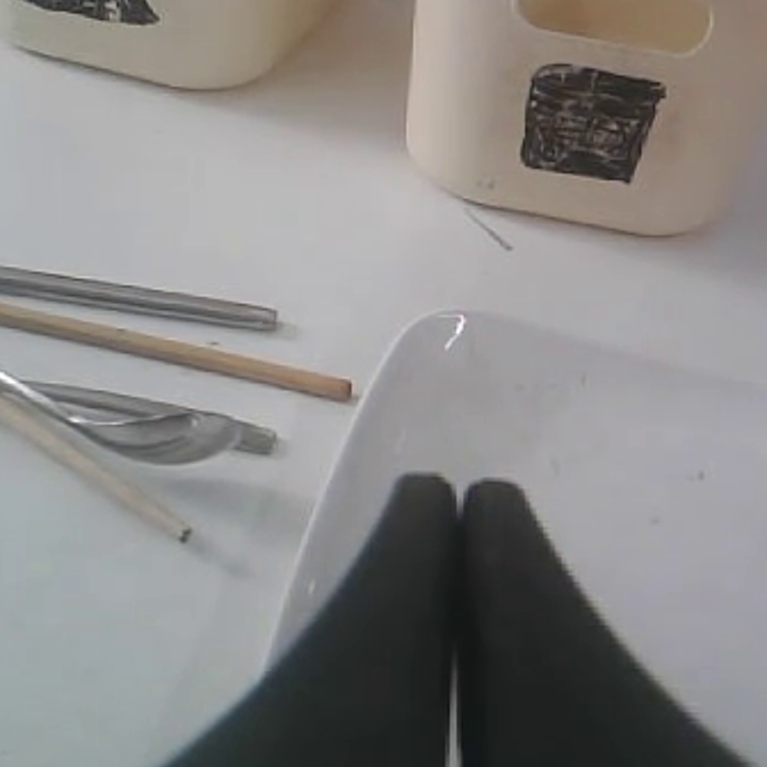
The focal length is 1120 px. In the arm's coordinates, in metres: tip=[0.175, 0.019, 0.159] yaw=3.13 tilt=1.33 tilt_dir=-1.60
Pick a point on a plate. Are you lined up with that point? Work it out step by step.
Plate: pixel (761, 599)
Going straight down, the gripper lands: below the image
Offset right in the image ≈ 0.114 m
Offset up in the image ≈ 0.146 m
Image right, in the arm's axes = (cos(yaw), sin(yaw)) = (cos(3.13), sin(3.13)) = (-1.000, 0.012)
Image up, in the arm's axes = (-sin(yaw), cos(yaw)) = (-0.012, -1.000)
Move = offset right * image right + offset up * image up = 0.114 * (-1.000, 0.012) + 0.146 * (-0.012, -1.000) = (-0.116, -0.145) m
Target = tip + move = (0.175, 0.019) + (-0.116, -0.145) = (0.059, -0.126) m
Length of the move = sqrt((-0.116)^2 + (-0.145)^2) = 0.186 m
Lined up (within 0.02 m)? 0.186 >= 0.02, so no
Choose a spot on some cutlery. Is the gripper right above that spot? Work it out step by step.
Cutlery: pixel (14, 380)
Going straight down, the gripper lands: below the image
Offset right in the image ≈ -0.129 m
Offset up in the image ≈ 0.208 m
Image right, in the arm's axes = (cos(yaw), sin(yaw)) = (cos(3.13), sin(3.13)) = (-1.000, 0.012)
Image up, in the arm's axes = (-sin(yaw), cos(yaw)) = (-0.012, -1.000)
Move = offset right * image right + offset up * image up = -0.129 * (-1.000, 0.012) + 0.208 * (-0.012, -1.000) = (0.127, -0.210) m
Target = tip + move = (0.175, 0.019) + (0.127, -0.210) = (0.302, -0.191) m
Length of the move = sqrt(0.127^2 + (-0.210)^2) = 0.245 m
Lined up (within 0.02 m)? 0.245 >= 0.02, so no
